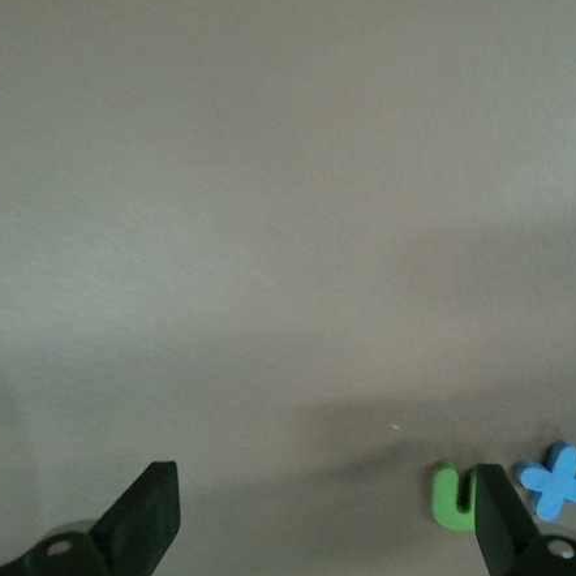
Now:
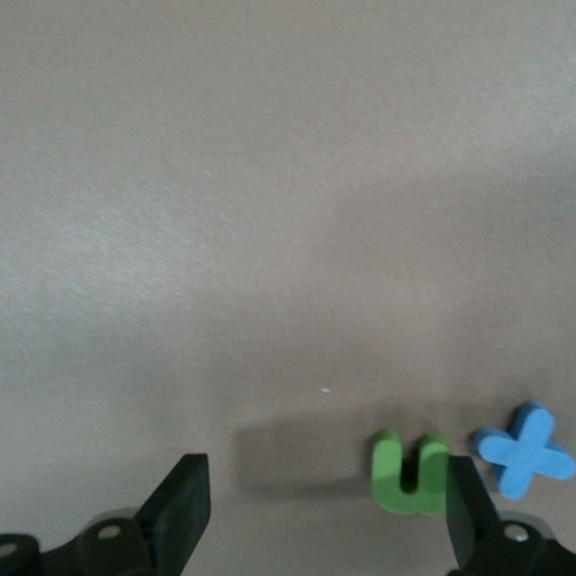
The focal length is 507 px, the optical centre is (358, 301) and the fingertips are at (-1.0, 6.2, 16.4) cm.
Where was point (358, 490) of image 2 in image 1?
[420, 509]
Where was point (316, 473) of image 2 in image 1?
[384, 494]
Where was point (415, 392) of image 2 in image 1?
[467, 430]
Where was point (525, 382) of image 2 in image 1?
[557, 424]
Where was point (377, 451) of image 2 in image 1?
[437, 477]
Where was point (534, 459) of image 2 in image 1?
[565, 488]
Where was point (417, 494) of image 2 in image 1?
[469, 513]
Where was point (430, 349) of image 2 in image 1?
[481, 396]
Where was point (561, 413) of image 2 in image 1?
out of view
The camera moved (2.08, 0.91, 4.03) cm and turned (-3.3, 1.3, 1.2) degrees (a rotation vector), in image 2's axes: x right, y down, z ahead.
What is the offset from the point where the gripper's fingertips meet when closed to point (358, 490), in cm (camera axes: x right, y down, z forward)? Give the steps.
Match in image 1: (420, 509)
Lens distortion: small
Without the rotation = (420, 509) rotated by (3.3, -1.3, -1.2) degrees = (411, 474)
Shift in x = 411 - 358 = 53 px
Pixels from centre = 411 - 358 = 53 px
Depth = (focal length * move right - pixels from centre * move ahead) / shift = (507 * 2.08 - 53 * 4.03) / 53 = (1054.56 - 213.59) / 53 = 840.97 / 53 = 15.9 cm
Right of the camera = (x - centre x) * depth / focal length = (358 - 358) * 15.9 / 507 = 0.0 cm
Down from the camera = (y - centre y) * depth / focal length = (490 - 301) * 15.9 / 507 = 5.9 cm
Offset = (right, down, depth) - fingertips = (0.0, 5.9, 15.9) - (-1.0, 6.2, 16.4) = (1.0, -0.3, -0.5) cm
Between the fingers? yes
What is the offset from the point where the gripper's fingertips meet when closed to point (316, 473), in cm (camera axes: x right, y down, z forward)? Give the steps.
Match in image 1: (384, 494)
Lens distortion: small
Without the rotation = (384, 494) rotated by (3.3, -1.3, -1.2) degrees = (376, 461)
Shift in x = 376 - 316 = 60 px
Pixels from centre = 376 - 358 = 18 px
Depth = (focal length * move right - pixels from centre * move ahead) / shift = (507 * 2.08 - 18 * 4.03) / 60 = (1054.56 - 72.54) / 60 = 982.02 / 60 = 16.4 cm
Right of the camera = (x - centre x) * depth / focal length = (316 - 358) * 16.4 / 507 = -1.4 cm
Down from the camera = (y - centre y) * depth / focal length = (473 - 301) * 16.4 / 507 = 5.6 cm
Offset = (right, down, depth) - fingertips = (-1.4, 5.6, 16.4) - (-1.0, 6.2, 16.4) = (-0.4, -0.6, 0.0) cm
Between the fingers? yes
